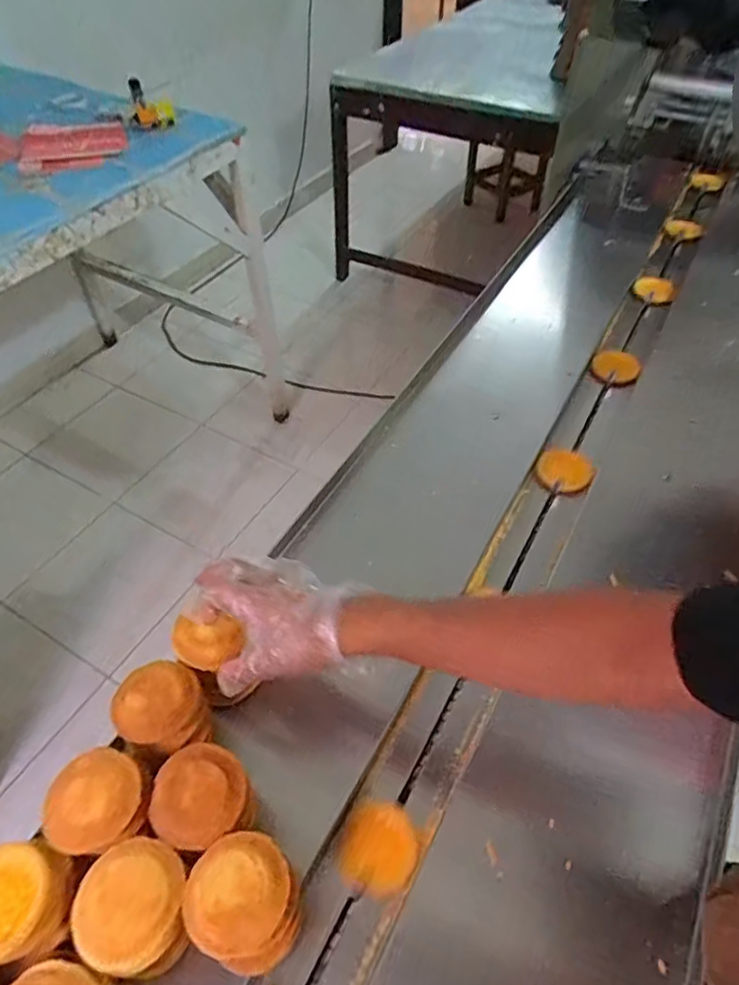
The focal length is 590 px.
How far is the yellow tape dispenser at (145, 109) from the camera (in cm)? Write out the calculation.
Edge pixels: (138, 78), (138, 127)
True size: about 10.7 cm
Size in pixels = 127 - 78 = 49 px
Depth = focal length * true size / size in pixels = 590 * 10.7 / 49 = 128.8 cm
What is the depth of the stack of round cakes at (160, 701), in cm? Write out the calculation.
Edge pixels: (109, 708), (210, 708)
True size: about 8.8 cm
Size in pixels = 210 - 109 = 101 px
Depth = focal length * true size / size in pixels = 590 * 8.8 / 101 = 51.4 cm
